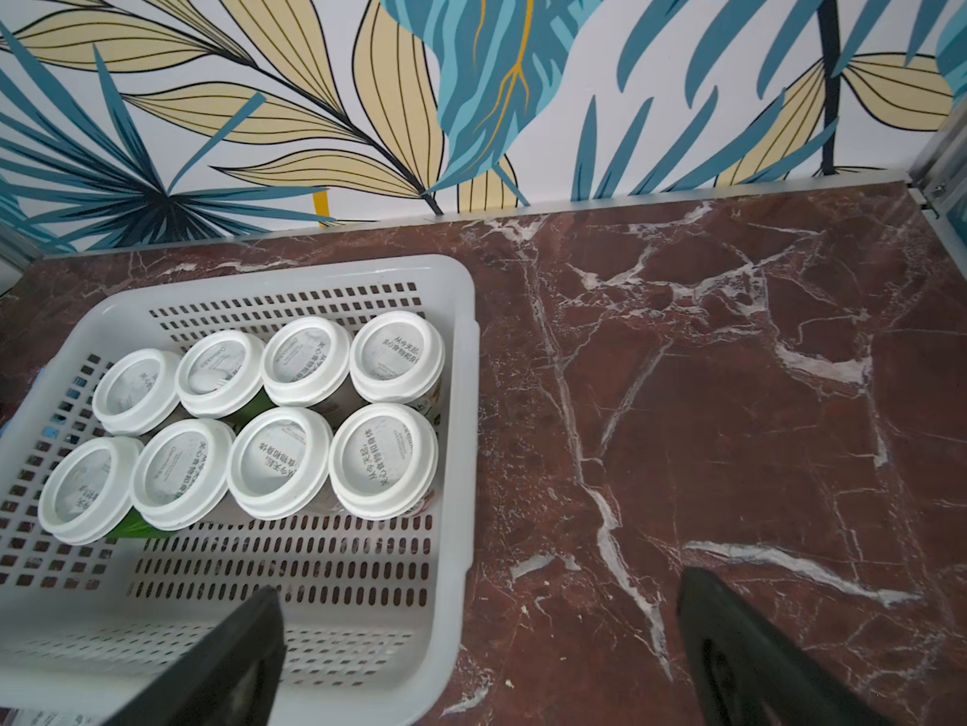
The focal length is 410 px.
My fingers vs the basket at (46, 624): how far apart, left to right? Left: 31.0 cm
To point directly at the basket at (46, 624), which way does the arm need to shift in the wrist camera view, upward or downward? Down
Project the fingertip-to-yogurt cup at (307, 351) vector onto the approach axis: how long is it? 23.0 cm
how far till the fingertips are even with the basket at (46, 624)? 11.4 cm
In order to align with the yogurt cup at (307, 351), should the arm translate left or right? Left
